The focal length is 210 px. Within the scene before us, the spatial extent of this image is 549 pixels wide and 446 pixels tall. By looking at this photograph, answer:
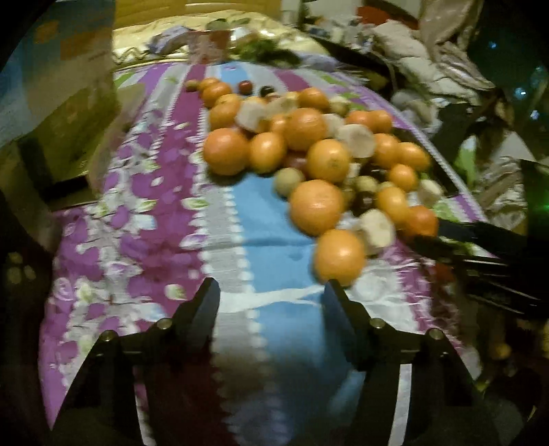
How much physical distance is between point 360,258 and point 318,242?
0.098 feet

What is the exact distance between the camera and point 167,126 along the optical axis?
8.00 inches

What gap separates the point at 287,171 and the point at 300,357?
13.6cm

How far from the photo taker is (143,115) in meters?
0.19

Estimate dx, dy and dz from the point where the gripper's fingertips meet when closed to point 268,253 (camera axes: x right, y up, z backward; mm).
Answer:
(-4, 18, -12)

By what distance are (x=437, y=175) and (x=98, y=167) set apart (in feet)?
1.41

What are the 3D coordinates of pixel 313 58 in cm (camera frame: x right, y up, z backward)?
(12.2, 52.8, -48.9)

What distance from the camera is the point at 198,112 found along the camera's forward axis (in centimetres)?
23.7

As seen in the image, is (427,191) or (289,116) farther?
(427,191)

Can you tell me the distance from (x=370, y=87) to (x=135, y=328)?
5.128ft

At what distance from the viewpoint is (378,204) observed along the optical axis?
0.17 metres

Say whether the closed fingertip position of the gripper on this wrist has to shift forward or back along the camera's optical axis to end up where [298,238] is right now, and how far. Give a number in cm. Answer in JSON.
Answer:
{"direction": "forward", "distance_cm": 2.3}

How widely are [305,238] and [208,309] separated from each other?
0.09 meters

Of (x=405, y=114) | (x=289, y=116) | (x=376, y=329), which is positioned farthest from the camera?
(x=405, y=114)

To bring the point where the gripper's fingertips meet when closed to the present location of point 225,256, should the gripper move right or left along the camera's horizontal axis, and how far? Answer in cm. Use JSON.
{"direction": "left", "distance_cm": 3.1}

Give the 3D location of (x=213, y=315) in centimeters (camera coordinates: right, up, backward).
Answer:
(-3.1, -4.5, -10.0)

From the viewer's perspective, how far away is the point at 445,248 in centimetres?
12.7

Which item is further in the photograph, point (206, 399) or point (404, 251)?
point (404, 251)

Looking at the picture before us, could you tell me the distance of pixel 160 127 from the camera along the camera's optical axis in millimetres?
198

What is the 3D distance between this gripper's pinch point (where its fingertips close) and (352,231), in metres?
0.07

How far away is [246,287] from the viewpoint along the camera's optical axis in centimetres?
12.4

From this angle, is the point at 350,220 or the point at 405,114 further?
the point at 405,114

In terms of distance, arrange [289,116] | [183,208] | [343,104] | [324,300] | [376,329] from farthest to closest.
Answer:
[343,104], [289,116], [183,208], [324,300], [376,329]

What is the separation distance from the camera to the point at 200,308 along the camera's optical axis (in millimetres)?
85

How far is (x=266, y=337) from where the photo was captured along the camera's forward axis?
0.11 m

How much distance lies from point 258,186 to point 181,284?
0.10m

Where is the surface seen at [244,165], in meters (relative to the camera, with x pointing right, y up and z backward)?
(-0.025, 0.054, -0.173)
